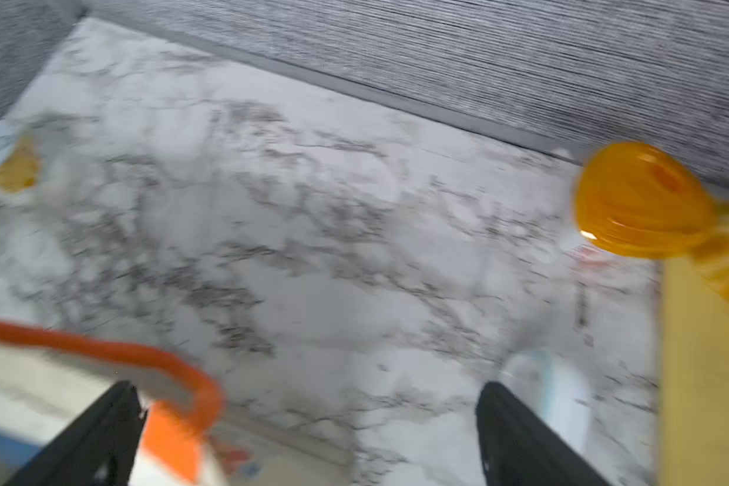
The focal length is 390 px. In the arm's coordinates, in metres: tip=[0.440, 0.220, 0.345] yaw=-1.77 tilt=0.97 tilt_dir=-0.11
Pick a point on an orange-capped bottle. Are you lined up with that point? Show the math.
Orange-capped bottle: pixel (641, 203)
Going straight down, the gripper lands at: (355, 417)
Error right in the picture ≈ 0.242 m
Error up in the picture ≈ 0.147 m
Picture right, in the arm's axes = (cos(yaw), sin(yaw)) = (cos(-1.77), sin(-1.77)) = (-0.198, -0.980)
Picture up, in the arm's axes = (-sin(yaw), cos(yaw)) = (0.980, -0.198)
Move = error right * picture right + error up * picture up = 0.242 * (-0.198, -0.980) + 0.147 * (0.980, -0.198) = (0.096, -0.266) m
Goal = tip + move = (0.440, 0.220) + (0.096, -0.266) = (0.536, -0.046) m
Distance to move = sqrt(0.096^2 + (-0.266)^2) = 0.283 m
Lined up (within 0.02 m)? 0.283 >= 0.02, so no
